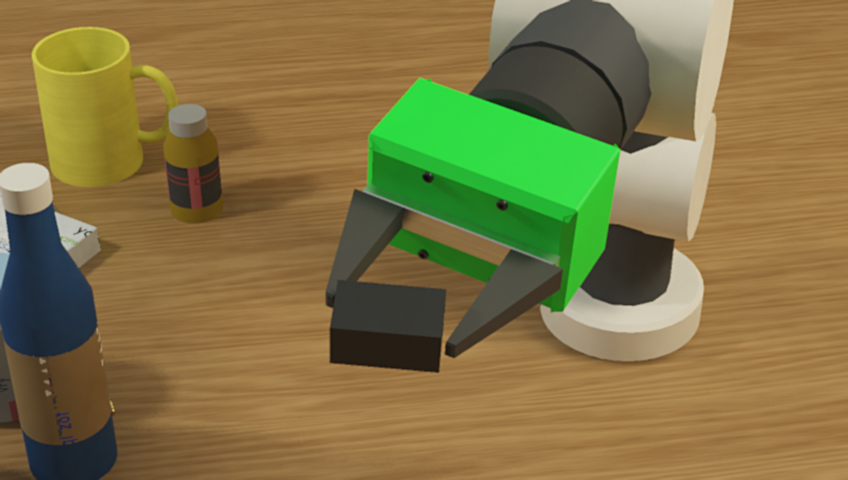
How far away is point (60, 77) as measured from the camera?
131.0 centimetres

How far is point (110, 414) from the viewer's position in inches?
42.61

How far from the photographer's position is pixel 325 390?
116.0cm

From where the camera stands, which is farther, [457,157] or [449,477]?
[449,477]

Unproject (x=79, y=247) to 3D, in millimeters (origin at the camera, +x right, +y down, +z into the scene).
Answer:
(-271, 6, 1271)

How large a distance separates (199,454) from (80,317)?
0.150m

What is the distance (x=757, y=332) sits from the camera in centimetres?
121.2

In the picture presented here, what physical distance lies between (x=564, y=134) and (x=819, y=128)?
822mm

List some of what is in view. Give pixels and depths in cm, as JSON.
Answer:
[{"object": "block", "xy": [387, 326], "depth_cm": 62.0}, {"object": "bottle", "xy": [192, 166], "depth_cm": 129.5}]

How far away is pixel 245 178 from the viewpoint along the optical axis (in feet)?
4.533

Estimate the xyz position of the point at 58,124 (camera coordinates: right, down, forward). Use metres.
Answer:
(-0.304, -0.096, 1.341)

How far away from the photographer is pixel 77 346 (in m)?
1.020

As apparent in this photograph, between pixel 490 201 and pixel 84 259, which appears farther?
pixel 84 259

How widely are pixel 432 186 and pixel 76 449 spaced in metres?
0.484

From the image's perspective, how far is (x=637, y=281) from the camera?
116.9cm

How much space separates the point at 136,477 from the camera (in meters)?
1.089

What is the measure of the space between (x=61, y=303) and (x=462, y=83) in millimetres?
601

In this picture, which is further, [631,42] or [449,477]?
[449,477]
